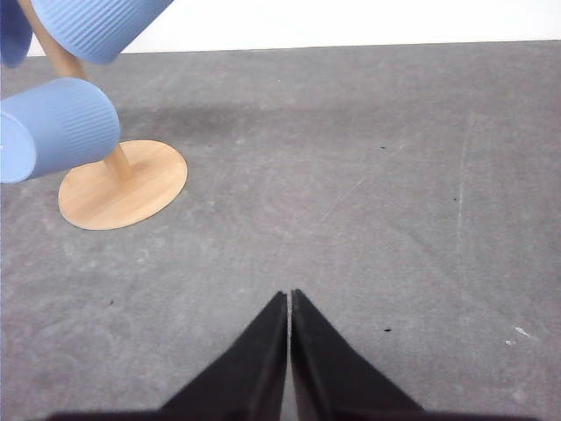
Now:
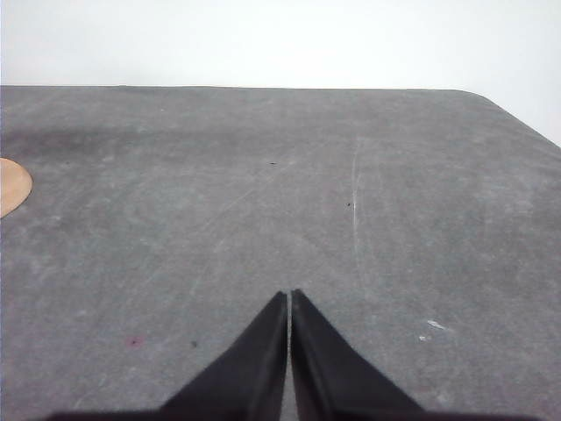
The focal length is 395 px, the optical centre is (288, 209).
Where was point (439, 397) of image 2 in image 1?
[515, 394]
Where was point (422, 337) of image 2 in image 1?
[507, 341]
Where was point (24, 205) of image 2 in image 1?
[185, 189]
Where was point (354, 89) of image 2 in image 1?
[473, 42]
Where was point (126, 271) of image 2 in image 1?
[268, 257]
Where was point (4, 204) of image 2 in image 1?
[172, 189]
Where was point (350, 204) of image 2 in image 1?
[456, 199]
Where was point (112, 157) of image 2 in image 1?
[243, 139]
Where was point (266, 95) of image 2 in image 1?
[377, 55]
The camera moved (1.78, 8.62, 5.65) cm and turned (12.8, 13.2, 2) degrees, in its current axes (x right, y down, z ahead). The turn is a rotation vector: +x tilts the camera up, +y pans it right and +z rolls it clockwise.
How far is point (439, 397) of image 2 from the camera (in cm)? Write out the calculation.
Match in image 1: (515, 394)
Lens distortion: small
Without the rotation = (515, 394) rotated by (-12.8, -13.2, -2) degrees = (435, 481)
Shift in y = 481 − 397 = 84 px
Pixels from centre = 481 − 209 = 272 px
Depth = (focal length × move down − pixels from centre × move ahead) ÷ shift = (395 × 8.62 − 272 × 5.65) ÷ 84 = (3404.9 − 1536.8) ÷ 84 = 1868.1 ÷ 84 = 22.2 cm
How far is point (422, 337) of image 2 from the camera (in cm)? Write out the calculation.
Match in image 1: (507, 341)
Lens distortion: small
Without the rotation = (507, 341) rotated by (-12.8, -13.2, -2) degrees = (420, 423)
Shift in y = 423 − 337 = 86 px
Pixels from centre = 423 − 209 = 214 px
Depth = (focal length × move down − pixels from centre × move ahead) ÷ shift = (395 × 8.62 − 214 × 5.65) ÷ 86 = (3404.9 − 1209.1) ÷ 86 = 2195.8 ÷ 86 = 25.5 cm
